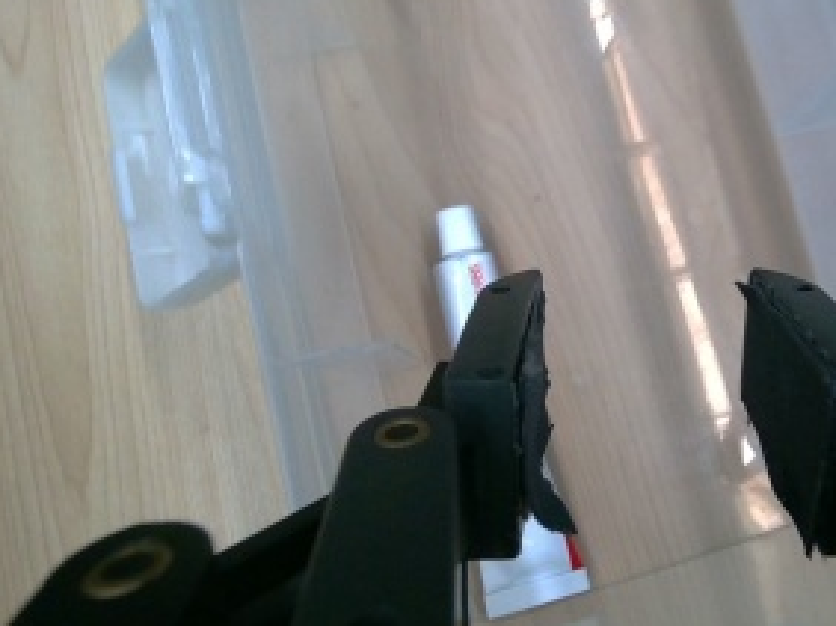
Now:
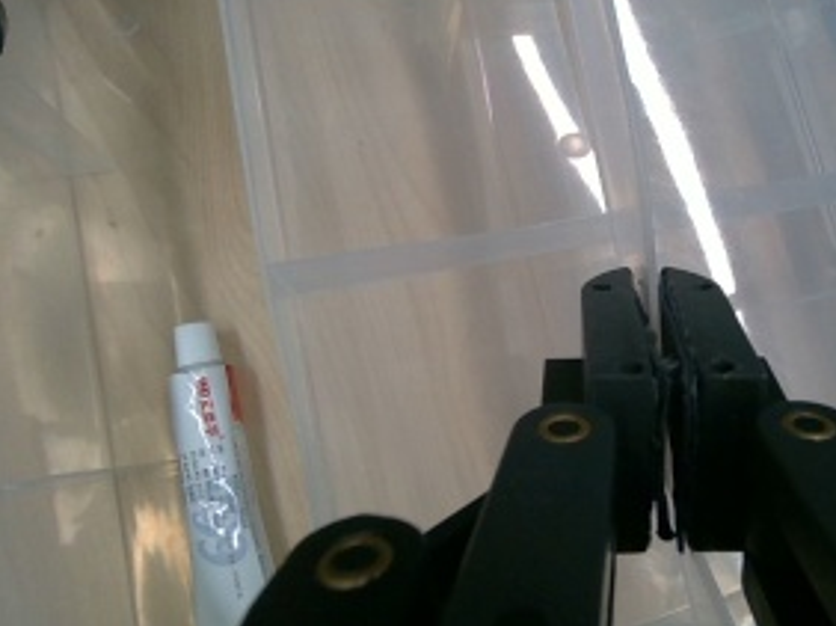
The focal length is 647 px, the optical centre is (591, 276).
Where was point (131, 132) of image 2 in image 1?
[368, 6]
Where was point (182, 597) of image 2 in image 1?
hidden
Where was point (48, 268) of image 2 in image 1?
[299, 150]
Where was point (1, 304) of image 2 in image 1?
[258, 186]
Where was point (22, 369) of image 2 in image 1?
[282, 254]
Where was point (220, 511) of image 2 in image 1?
hidden
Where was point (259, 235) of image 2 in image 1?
[505, 117]
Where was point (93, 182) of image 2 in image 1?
[334, 60]
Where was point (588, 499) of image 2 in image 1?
on the gripper
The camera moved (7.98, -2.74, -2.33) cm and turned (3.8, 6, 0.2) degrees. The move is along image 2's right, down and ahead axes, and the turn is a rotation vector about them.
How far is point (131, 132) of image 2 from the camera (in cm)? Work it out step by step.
Match in image 1: (368, 6)
Lens distortion: small
With the camera's turn undone = (368, 6) rotated by (-3.8, -6, -0.2) degrees = (295, 46)
Shift in x = 295 - 131 = 164 px
Pixels from centre = 295 - 591 = -296 px
Depth = (focal length * move right - pixels from centre * move ahead) / shift = (647 * 7.98 - (-296) * (-2.33)) / 164 = (5163.06 - 689.68) / 164 = 4473.38 / 164 = 27.3 cm
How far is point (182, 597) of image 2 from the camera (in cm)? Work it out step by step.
Match in image 1: hidden, so can't triangulate
Estimated depth: about 23.7 cm
